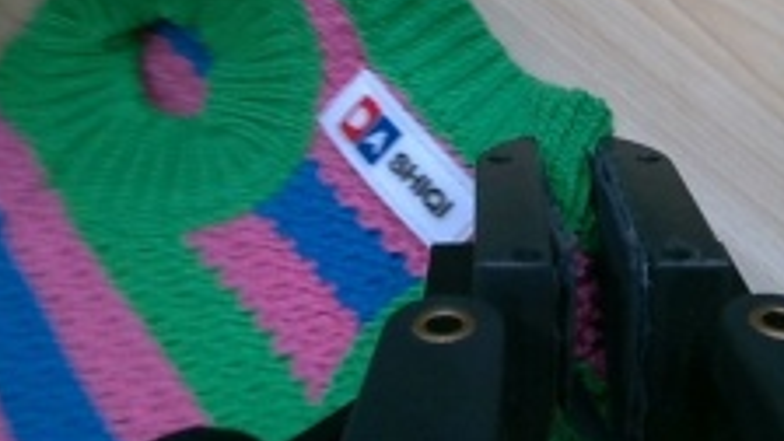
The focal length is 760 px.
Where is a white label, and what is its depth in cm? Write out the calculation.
Pixel: (379, 138)
Endpoints: (375, 193), (433, 137)
Size in the image = sqrt((433 - 375)^2 + (193 - 137)^2) = 81 px
Real size: about 1.5 cm
Distance = focal length * real size / size in the image = 760 * 1.5 / 81 = 14.1 cm
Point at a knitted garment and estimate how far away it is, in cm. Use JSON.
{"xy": [124, 271], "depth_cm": 14.1}
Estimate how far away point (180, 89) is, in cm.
16.9
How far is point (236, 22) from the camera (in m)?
0.16
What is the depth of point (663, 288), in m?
0.08
